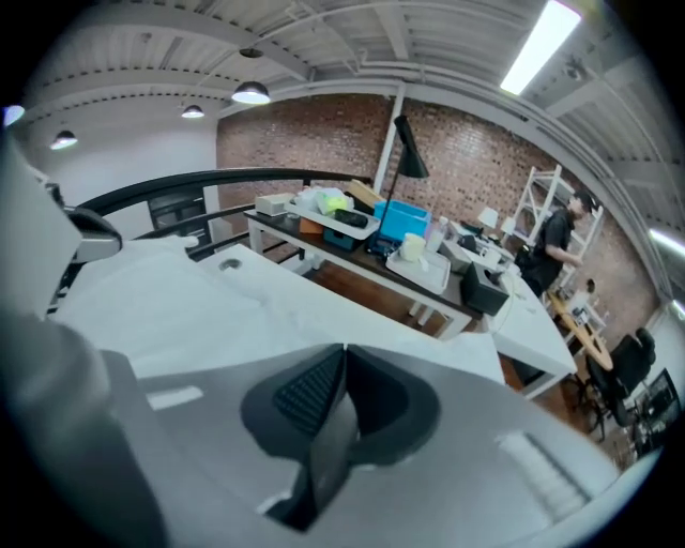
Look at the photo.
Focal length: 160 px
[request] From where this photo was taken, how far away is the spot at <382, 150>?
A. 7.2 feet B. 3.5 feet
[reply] A
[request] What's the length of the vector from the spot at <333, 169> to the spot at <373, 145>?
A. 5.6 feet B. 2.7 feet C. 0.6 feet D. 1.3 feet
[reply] B
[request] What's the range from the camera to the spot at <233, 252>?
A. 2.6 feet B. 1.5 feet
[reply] B
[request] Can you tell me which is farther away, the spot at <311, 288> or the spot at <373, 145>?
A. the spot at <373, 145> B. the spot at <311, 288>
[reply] A
